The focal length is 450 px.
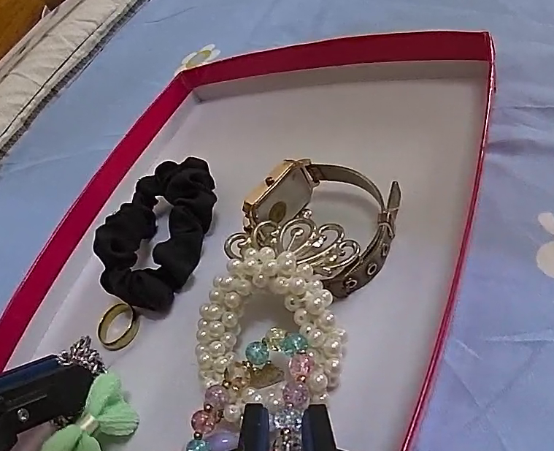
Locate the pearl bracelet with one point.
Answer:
(268, 305)

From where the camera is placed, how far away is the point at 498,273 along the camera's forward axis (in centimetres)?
14.3

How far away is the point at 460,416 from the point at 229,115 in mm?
229

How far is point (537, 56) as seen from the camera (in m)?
0.208

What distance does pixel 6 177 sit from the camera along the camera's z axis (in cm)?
44.3

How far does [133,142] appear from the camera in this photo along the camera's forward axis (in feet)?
0.921

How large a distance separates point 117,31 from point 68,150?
31.7 centimetres

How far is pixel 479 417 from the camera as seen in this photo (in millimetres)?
115

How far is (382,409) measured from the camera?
0.424 ft

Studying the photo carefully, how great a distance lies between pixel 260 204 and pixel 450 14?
0.655 ft

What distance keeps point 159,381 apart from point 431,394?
108 millimetres

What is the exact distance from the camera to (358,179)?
0.605ft

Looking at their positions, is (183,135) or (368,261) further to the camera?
(183,135)

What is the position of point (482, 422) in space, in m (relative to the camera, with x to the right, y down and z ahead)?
(0.061, 0.056, 0.113)

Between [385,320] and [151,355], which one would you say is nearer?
[385,320]

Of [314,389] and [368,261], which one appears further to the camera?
[368,261]

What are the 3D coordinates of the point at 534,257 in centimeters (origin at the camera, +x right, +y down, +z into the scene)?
(9.1, 0.8, 14.1)

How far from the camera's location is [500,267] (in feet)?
0.473
